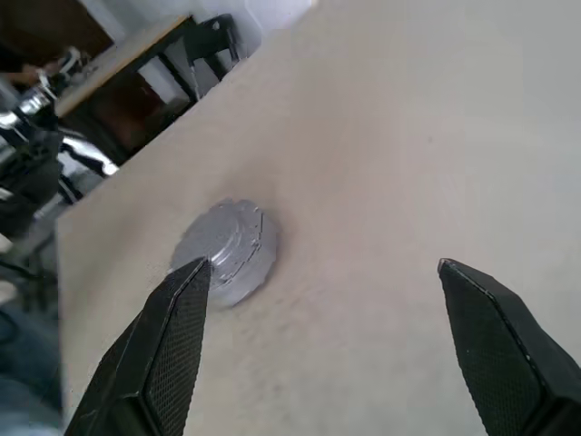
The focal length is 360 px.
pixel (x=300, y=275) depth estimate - 25.4 cm
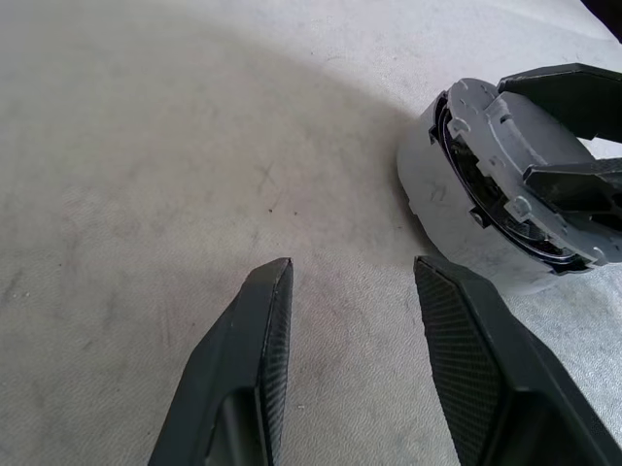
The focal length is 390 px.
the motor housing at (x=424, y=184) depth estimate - 14.4 cm
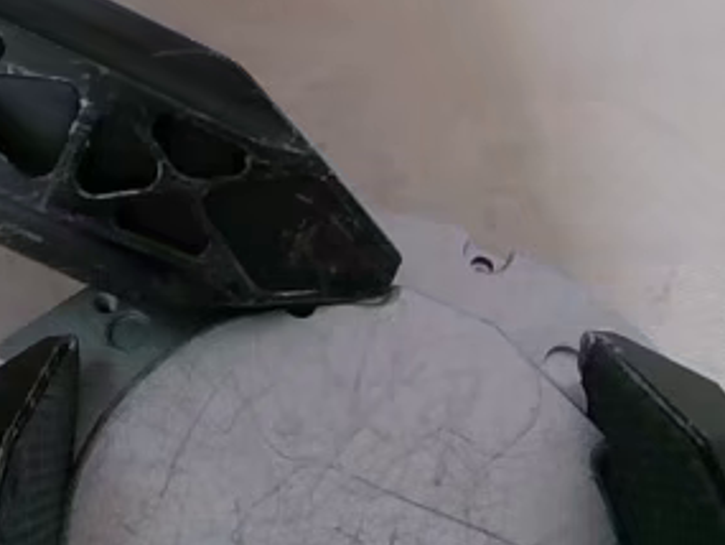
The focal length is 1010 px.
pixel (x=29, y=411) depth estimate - 8.3 cm
